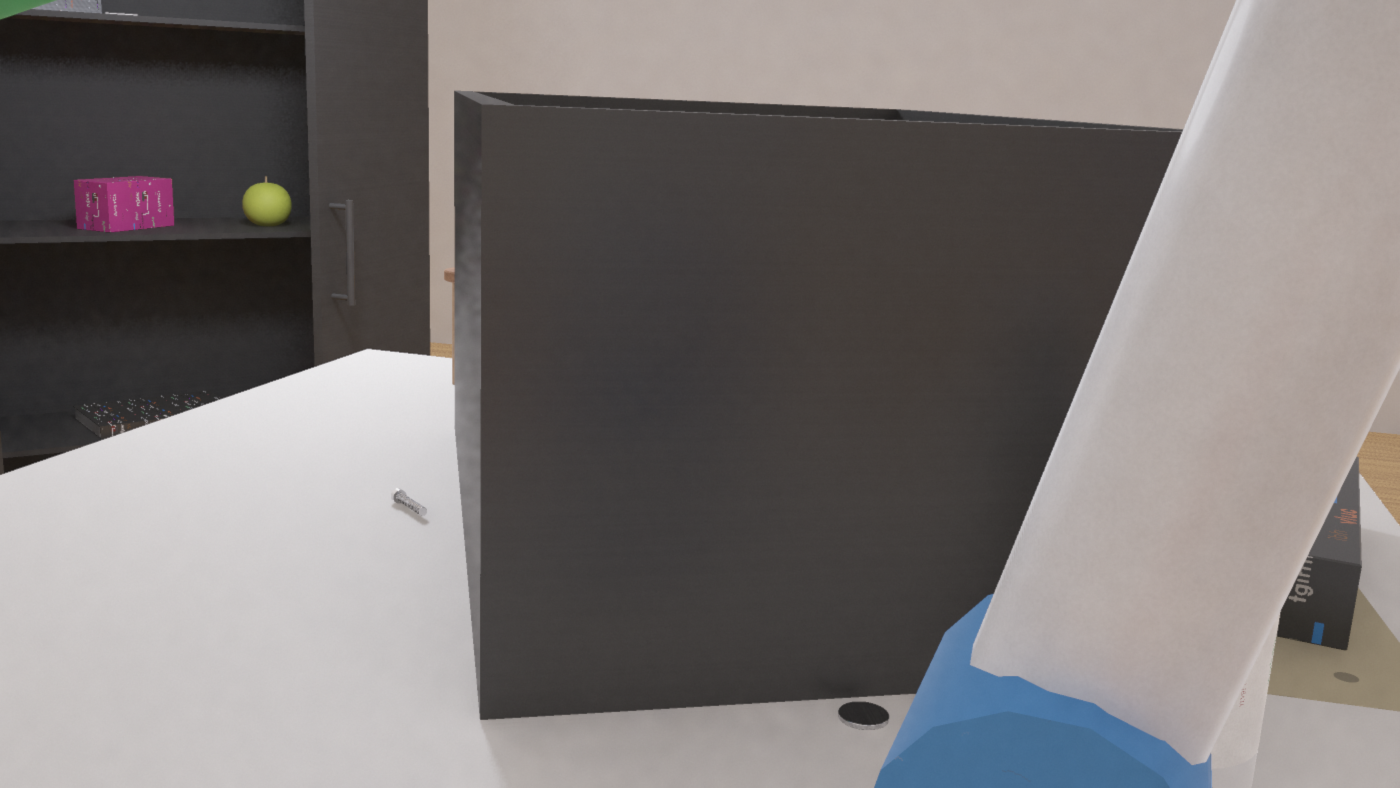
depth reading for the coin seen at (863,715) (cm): 48
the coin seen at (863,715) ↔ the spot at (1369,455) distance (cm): 337
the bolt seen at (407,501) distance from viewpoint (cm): 68
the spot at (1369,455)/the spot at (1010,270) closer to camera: spot at (1010,270)
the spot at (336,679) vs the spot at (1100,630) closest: spot at (1100,630)
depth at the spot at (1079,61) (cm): 360
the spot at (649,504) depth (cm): 46
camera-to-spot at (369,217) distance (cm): 190
